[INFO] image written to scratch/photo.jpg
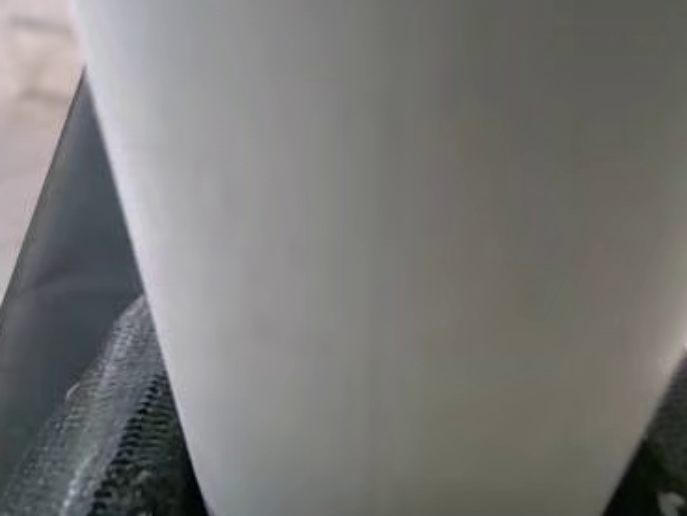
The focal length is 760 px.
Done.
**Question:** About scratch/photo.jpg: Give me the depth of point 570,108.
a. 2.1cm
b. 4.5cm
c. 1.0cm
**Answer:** b. 4.5cm

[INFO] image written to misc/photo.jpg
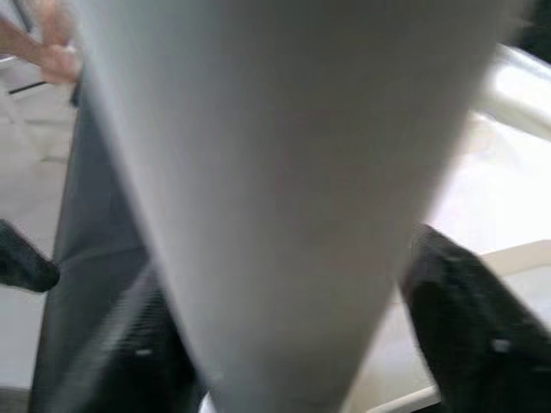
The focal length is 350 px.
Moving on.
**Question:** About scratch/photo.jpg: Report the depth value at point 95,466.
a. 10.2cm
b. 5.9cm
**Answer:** b. 5.9cm

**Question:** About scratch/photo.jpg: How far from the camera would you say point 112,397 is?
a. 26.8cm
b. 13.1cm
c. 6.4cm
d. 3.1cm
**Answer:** c. 6.4cm

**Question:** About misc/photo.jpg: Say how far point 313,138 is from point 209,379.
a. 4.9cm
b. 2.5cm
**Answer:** a. 4.9cm

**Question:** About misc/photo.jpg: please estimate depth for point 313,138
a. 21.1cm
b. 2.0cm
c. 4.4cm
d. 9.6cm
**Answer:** c. 4.4cm

